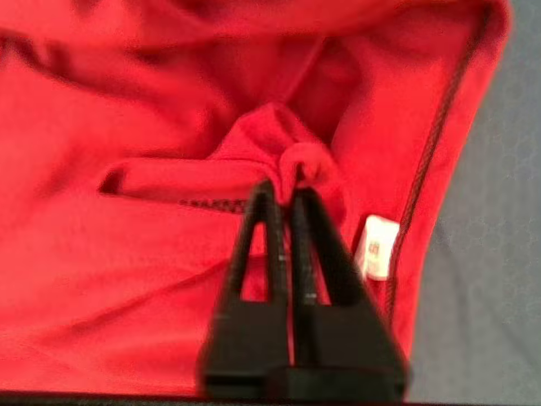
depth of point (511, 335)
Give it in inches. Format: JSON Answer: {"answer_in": 6.7}
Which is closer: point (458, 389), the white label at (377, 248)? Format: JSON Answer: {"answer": "white label at (377, 248)"}
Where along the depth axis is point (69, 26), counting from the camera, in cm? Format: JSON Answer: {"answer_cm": 11.1}
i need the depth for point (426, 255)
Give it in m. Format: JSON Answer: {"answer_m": 0.159}
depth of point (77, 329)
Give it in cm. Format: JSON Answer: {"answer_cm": 14.9}
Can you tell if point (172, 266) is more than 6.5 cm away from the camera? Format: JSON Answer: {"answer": true}
